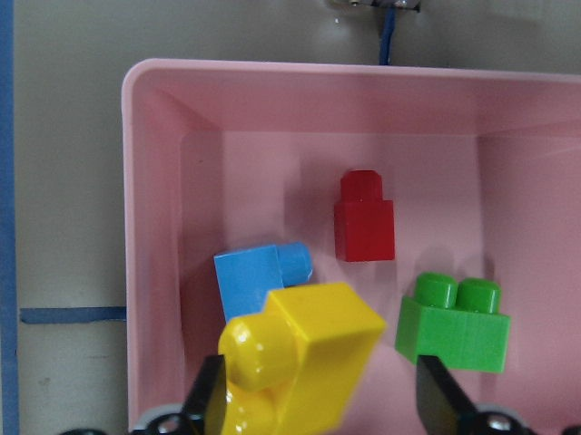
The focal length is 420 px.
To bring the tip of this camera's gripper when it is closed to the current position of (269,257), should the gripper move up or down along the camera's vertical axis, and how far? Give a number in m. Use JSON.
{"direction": "up", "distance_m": 0.034}

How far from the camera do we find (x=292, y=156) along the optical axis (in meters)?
0.29

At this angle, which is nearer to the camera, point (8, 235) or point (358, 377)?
point (358, 377)

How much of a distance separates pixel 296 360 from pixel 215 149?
0.510 ft

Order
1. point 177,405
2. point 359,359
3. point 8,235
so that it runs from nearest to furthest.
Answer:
point 177,405, point 359,359, point 8,235

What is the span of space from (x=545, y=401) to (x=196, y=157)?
0.31m

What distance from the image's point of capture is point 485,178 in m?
0.30

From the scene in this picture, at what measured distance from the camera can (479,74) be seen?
7.60 inches

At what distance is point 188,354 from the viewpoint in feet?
0.91

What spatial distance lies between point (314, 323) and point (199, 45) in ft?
0.66

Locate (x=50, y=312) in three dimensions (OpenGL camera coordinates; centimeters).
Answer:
(-15.6, -6.0, -27.1)

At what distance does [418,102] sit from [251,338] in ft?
0.49

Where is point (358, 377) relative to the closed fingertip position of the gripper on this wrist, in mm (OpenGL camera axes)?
(19, -18, -41)

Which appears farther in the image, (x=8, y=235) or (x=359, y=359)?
(x=8, y=235)

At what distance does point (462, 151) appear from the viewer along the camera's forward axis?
30.2 cm

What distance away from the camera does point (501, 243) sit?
0.31m

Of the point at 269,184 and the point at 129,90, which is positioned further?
the point at 269,184

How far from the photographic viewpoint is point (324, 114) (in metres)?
0.25

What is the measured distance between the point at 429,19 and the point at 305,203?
159 mm

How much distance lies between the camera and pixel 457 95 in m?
0.22

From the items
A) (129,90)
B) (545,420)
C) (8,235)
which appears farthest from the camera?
(545,420)

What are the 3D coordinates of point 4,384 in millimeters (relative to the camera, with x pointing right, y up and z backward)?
(-185, -106, -268)

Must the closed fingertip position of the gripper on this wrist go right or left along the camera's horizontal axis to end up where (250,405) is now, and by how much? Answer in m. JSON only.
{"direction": "left", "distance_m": 0.031}

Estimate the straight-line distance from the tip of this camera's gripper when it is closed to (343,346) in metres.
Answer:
0.03

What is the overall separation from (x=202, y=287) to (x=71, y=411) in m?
0.12

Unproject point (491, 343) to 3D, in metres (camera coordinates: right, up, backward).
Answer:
(0.128, -0.080, -0.271)

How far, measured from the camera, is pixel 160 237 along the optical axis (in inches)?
8.59
